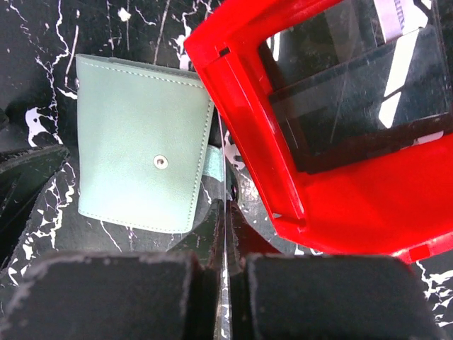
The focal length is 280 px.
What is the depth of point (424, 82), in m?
0.145
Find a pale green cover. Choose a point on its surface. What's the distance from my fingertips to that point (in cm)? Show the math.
Where the fingertips would meet: at (226, 209), depth ≈ 14.9 cm
Pale green cover: at (142, 111), depth ≈ 16.4 cm
Forward = object depth - fingertip depth = 16.4 - 14.9 = 1.5 cm
Right of the fingertips ≈ -4.9 cm
Down from the fingertips ≈ -5.6 cm
Distance = √(forward² + right² + down²) = √(1.5² + (-4.9)² + (-5.6)²) = 7.6 cm
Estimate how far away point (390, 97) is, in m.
0.149
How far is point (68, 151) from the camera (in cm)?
17.3
